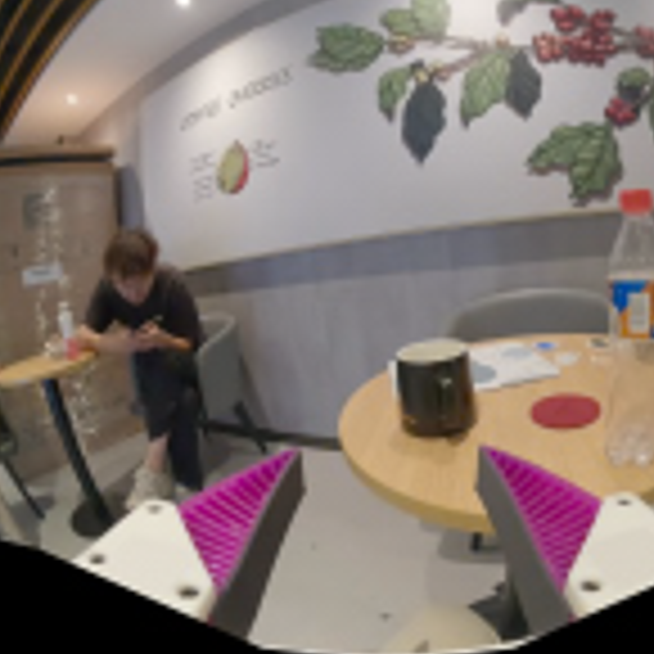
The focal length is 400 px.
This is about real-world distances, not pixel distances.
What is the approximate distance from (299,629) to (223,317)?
151.0cm

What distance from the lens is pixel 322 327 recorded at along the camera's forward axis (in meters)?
1.86

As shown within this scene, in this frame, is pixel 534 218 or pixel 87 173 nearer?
pixel 534 218

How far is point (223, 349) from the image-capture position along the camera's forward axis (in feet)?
5.91

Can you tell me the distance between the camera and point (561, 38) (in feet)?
3.21

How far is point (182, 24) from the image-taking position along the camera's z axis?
1.59 meters

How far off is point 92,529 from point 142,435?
1.16 m

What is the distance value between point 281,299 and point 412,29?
54.51 inches

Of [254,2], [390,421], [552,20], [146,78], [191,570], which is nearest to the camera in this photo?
[191,570]

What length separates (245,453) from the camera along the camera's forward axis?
2214 mm

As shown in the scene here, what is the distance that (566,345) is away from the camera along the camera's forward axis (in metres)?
0.63

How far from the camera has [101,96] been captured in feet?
7.06

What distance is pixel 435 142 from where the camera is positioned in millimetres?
1346

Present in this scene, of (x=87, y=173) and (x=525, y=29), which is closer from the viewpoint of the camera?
(x=525, y=29)

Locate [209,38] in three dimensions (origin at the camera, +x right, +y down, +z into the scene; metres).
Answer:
(-0.747, -1.598, 1.716)

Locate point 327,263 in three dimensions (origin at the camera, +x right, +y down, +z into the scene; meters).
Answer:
(-0.004, -0.282, 1.761)

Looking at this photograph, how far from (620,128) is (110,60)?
2722mm

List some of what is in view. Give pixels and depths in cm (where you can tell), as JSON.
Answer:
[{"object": "round wooden worktop", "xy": [448, 475], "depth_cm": 35.6}, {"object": "red coaster", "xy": [566, 408], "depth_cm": 41.6}, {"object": "painted leafy branch", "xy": [507, 65], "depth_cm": 112.0}, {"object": "dark cup", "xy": [435, 385], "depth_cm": 41.8}, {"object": "clear glass", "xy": [633, 394]}, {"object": "plastic bottle", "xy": [642, 268], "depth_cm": 22.7}]
